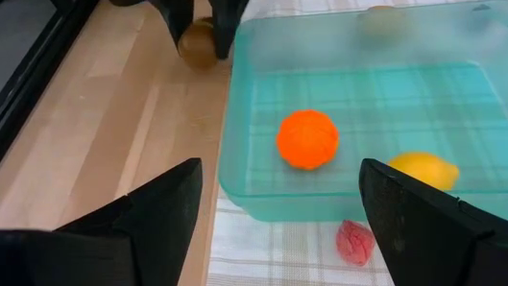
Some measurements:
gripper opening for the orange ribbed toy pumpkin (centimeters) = 5.0
